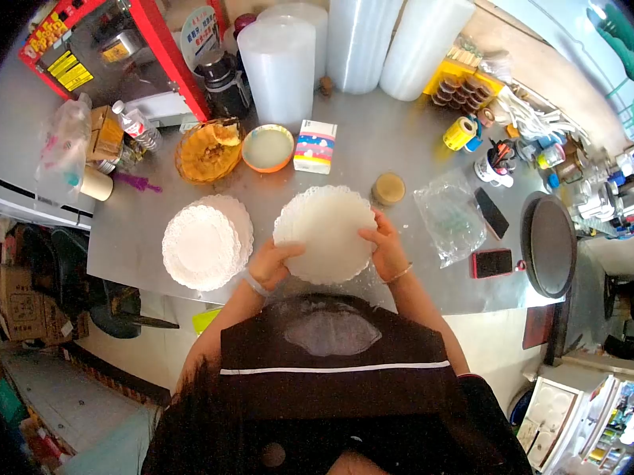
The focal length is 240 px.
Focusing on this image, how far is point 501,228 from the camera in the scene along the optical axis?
1.894ft

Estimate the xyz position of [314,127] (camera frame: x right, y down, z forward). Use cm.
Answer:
(-0.8, -25.9, 53.2)

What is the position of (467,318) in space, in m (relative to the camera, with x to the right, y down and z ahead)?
(0.989, 0.538, 1.320)

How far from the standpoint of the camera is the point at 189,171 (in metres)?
0.542

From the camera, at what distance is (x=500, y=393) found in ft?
3.960

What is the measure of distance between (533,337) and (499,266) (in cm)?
145.3

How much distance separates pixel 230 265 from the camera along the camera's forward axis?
19.26 inches

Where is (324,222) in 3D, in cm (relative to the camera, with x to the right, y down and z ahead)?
(1.3, -2.5, 40.7)

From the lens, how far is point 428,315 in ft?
1.185

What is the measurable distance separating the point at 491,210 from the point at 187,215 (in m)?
0.820

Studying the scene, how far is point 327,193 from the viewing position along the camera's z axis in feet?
1.259

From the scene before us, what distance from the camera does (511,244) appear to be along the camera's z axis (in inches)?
22.47

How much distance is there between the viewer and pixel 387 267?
0.410 metres

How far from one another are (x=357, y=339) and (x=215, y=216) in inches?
15.32

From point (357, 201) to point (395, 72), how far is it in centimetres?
45.7

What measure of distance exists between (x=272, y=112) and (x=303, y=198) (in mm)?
267

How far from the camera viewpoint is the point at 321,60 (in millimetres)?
538
